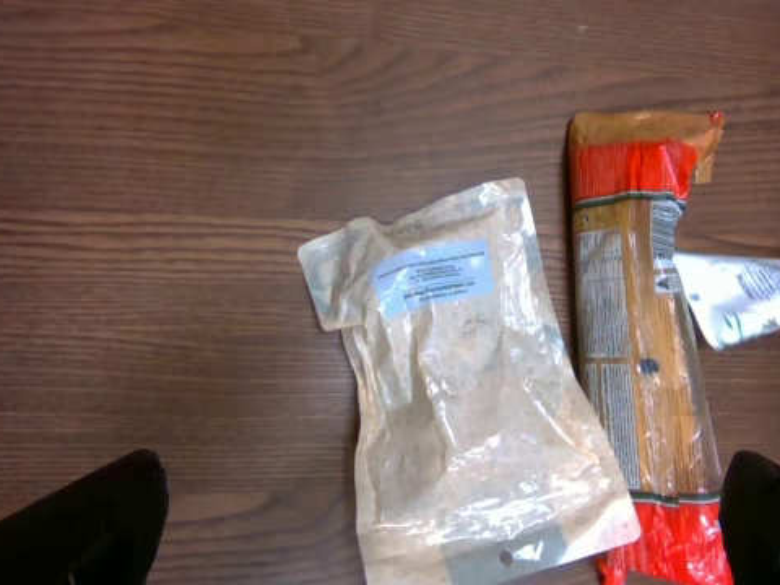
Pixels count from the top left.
Which vertical rule-of-thirds line is the black barcode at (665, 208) nearer to: right or left? Format: JSON
Answer:
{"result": "right"}
Which way, right or left, should you tell someone standing in front of the camera and facing it to turn so the black barcode is straight ahead? Format: JSON
Answer:
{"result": "left"}
